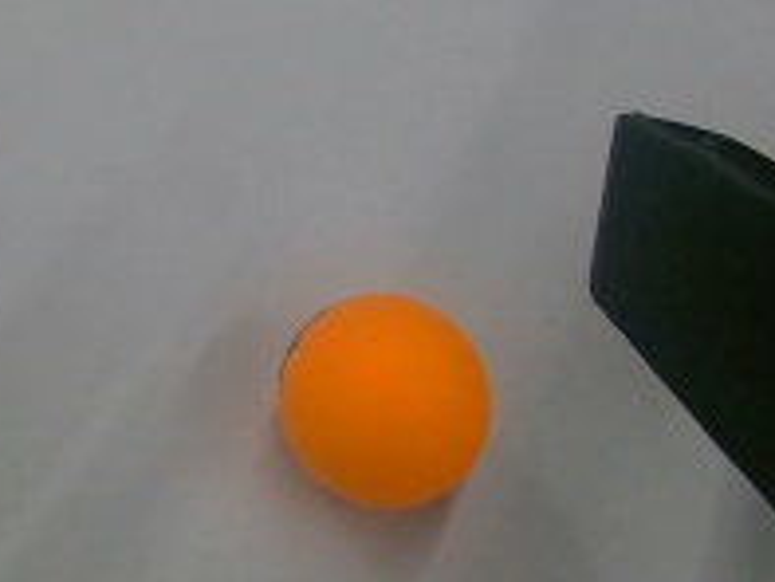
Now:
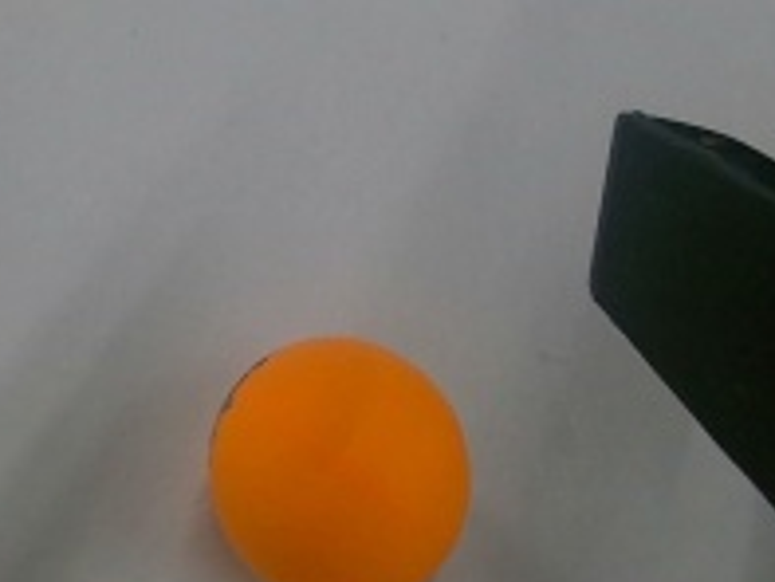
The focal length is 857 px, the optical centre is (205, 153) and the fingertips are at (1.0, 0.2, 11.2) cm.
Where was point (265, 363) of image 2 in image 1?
[324, 314]
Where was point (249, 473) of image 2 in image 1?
[314, 395]
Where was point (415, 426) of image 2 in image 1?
[446, 361]
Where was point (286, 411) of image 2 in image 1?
[343, 346]
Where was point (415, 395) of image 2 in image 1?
[446, 338]
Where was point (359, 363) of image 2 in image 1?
[402, 314]
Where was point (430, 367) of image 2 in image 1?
[460, 320]
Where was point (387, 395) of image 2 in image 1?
[424, 336]
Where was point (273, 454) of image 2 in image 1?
[333, 379]
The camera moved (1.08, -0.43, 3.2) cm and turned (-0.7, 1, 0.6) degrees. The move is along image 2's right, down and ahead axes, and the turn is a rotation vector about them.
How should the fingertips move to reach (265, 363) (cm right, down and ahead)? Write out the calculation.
Match in image 1: (324, 314)
Lens distortion: small
Without the rotation = (324, 314) rotated by (0.7, -1, -0.6) degrees = (310, 302)
Parallax in y = 302 - 363 = -61 px
Pixels from centre = 302 - 153 = 149 px
Depth = (focal length * move down - pixels from centre * move ahead) / parallax = (857 * (-0.43) - 149 * 3.2) / (-61) = (-368.51 - 476.8) / (-61) = -845.31 / (-61) = 13.9 cm
Right of the camera = (x - centre x) * depth / focal length = (265 - 205) * 13.9 / 857 = 1.0 cm
Down from the camera = (y - centre y) * depth / focal length = (363 - 153) * 13.9 / 857 = 3.4 cm
From the fingertips = (right, down, depth) - fingertips = (1.0, 3.4, 13.9) - (1.0, 0.2, 11.2) = (0.0, 3.2, 2.7) cm
Between the fingers? no
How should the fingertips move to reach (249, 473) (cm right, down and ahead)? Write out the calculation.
Match in image 1: (314, 395)
Lens distortion: small
Without the rotation = (314, 395) rotated by (0.7, -1, -0.6) degrees = (301, 382)
Parallax in y = 382 - 473 = -91 px
Pixels from centre = 382 - 153 = 229 px
Depth = (focal length * move down - pixels from centre * move ahead) / parallax = (857 * (-0.43) - 229 * 3.2) / (-91) = (-368.51 - 732.8) / (-91) = -1101.31 / (-91) = 12.1 cm
Right of the camera = (x - centre x) * depth / focal length = (249 - 205) * 12.1 / 857 = 0.6 cm
Down from the camera = (y - centre y) * depth / focal length = (473 - 153) * 12.1 / 857 = 4.5 cm
From the fingertips = (right, down, depth) - fingertips = (0.6, 4.5, 12.1) - (1.0, 0.2, 11.2) = (-0.4, 4.3, 0.9) cm
Between the fingers? no
